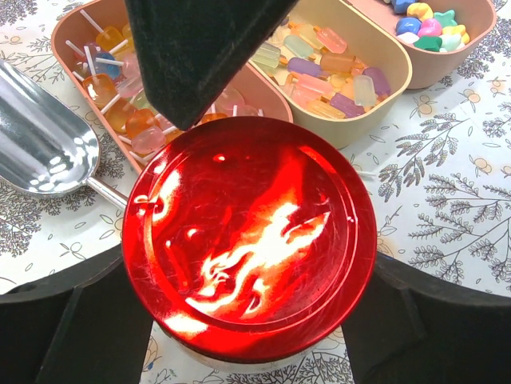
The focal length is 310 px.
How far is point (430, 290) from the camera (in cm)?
7.3
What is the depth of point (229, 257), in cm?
8.1
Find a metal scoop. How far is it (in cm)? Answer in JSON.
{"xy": [49, 144], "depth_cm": 20.5}
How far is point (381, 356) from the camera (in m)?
0.086
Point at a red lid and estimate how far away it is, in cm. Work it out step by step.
Pixel: (249, 236)
Edges: (162, 326), (336, 151)
Apparent span = sqrt((336 - 162)^2 + (326 - 151)^2) = 247 px
Real span: about 6.5 cm
Depth = focal length * real span / apparent span = 310 * 6.5 / 247 = 8.2 cm
